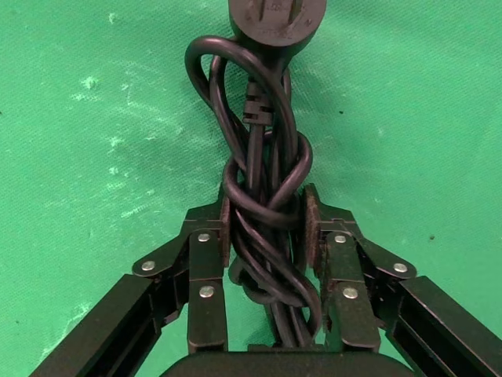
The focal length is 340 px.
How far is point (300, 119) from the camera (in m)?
0.164
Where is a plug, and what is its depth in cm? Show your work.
Pixel: (274, 23)
Edge pixels: (235, 36), (312, 36)
Size in pixels = 312 - 235 = 77 px
True size ≈ 2.7 cm
Distance from the camera = focal length · true size / size in pixels = 340 · 2.7 / 77 = 11.9 cm
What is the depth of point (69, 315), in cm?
18.5
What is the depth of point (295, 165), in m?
0.145
